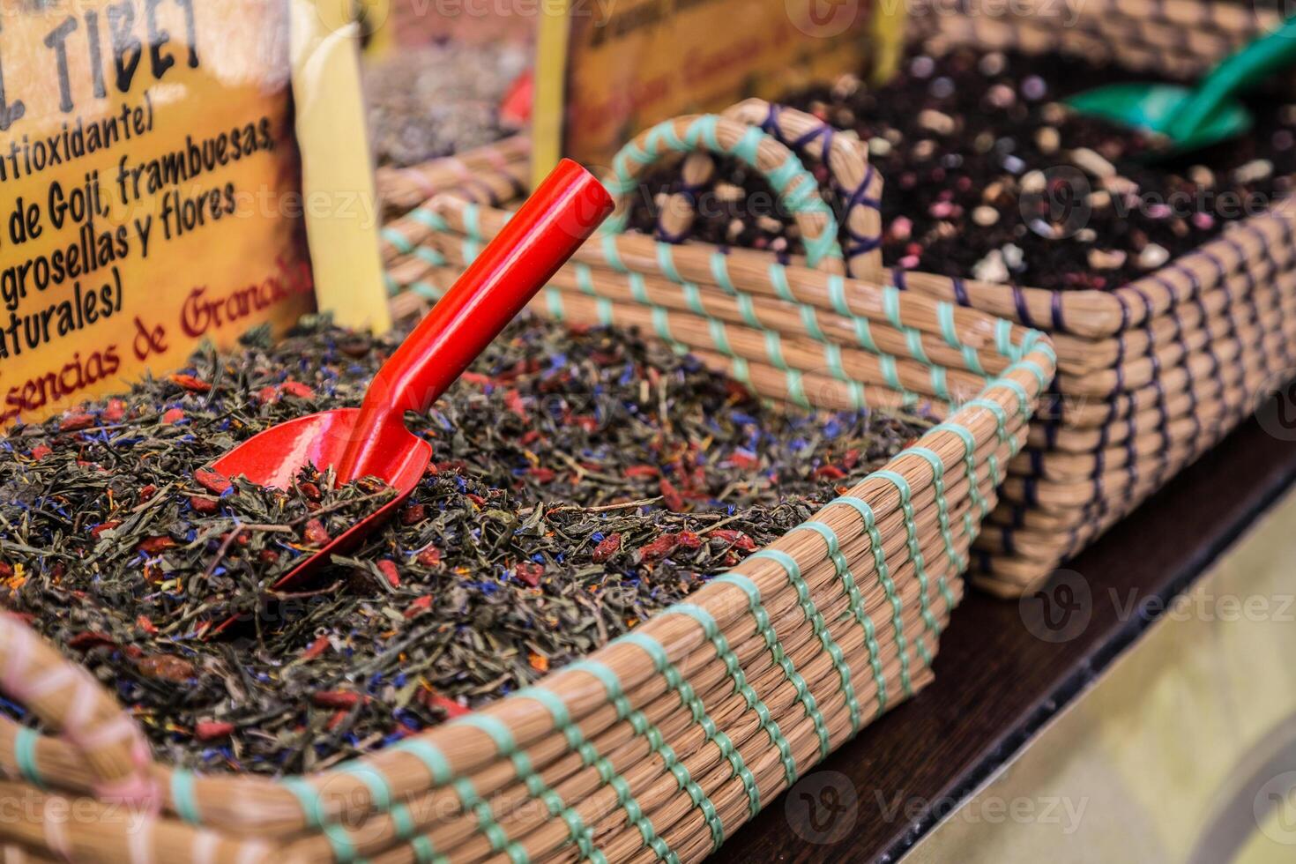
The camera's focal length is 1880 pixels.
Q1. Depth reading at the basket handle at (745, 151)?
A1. about 70.9 cm

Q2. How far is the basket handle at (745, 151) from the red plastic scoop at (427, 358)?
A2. about 15.8 cm

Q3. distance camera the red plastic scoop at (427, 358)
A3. about 63.1 cm

